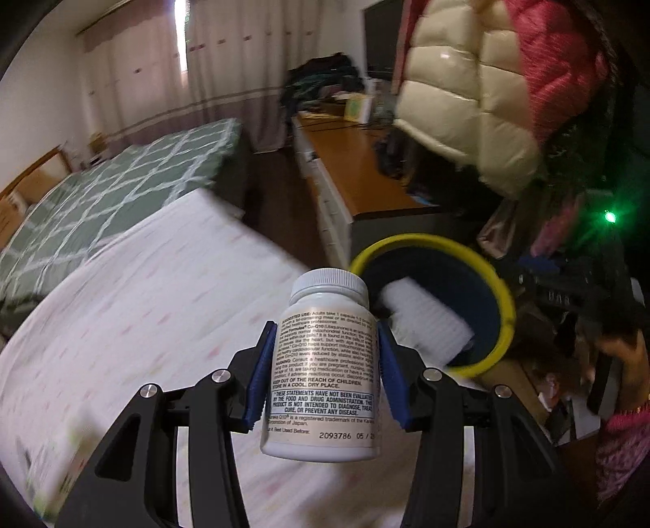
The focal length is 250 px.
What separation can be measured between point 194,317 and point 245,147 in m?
1.813

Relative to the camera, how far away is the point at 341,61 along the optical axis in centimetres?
173.5

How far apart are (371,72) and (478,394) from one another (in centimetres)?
176.2

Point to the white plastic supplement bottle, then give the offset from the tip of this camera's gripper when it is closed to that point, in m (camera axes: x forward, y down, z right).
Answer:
[325,365], offset (-0.048, -0.001, 0.001)

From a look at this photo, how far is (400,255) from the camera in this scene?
14.80 inches

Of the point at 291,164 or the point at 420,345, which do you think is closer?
the point at 420,345

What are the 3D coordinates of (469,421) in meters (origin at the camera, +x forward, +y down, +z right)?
(0.058, 0.049, 0.046)

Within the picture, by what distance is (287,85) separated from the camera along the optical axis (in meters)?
1.856

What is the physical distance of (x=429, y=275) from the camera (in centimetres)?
39.6

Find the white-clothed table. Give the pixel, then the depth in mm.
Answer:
(142, 304), 217 mm

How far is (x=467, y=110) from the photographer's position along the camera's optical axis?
1.006 ft

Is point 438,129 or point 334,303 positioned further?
point 438,129

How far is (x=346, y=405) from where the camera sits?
0.075m

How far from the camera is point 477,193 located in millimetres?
434

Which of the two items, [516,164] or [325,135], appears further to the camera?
[325,135]

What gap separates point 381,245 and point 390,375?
287 millimetres

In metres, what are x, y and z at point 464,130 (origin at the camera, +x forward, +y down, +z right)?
(0.335, -0.239, 0.246)

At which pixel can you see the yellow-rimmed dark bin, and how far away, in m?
[503, 300], 0.277 m

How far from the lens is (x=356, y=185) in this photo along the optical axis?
2.512ft

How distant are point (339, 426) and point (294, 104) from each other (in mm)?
2222
